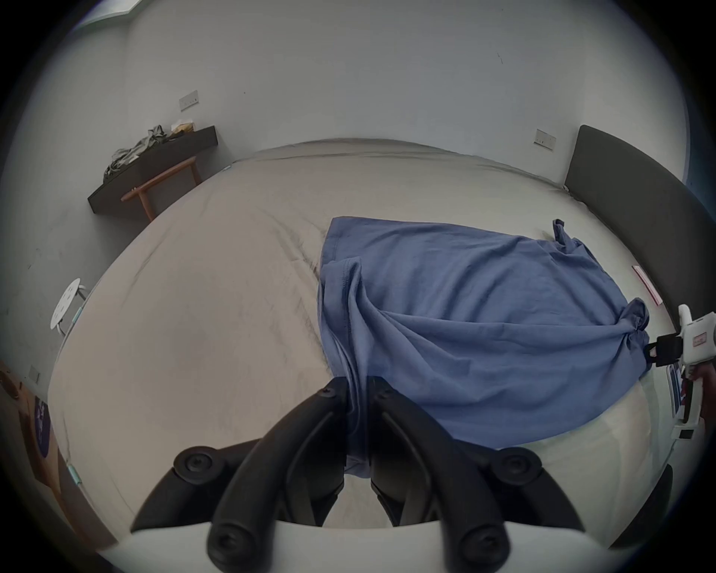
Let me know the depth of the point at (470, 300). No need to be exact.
~222mm.
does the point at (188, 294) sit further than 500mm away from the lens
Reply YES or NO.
NO.
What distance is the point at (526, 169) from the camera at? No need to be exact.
~893mm.
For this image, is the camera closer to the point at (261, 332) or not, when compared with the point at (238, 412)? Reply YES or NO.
NO.
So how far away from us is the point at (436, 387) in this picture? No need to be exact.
~150mm.
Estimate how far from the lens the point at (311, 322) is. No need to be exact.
~227mm.
